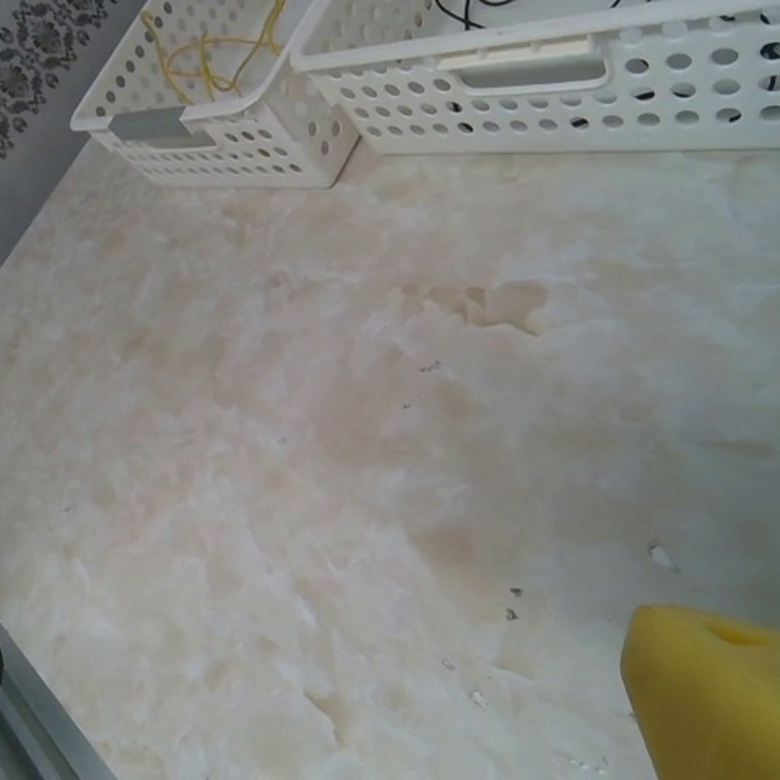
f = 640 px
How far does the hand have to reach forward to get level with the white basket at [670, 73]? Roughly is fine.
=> Approx. 201 mm.
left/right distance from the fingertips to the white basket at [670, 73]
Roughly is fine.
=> Right: 138 mm.
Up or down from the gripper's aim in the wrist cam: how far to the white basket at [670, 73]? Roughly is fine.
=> Up: 78 mm.
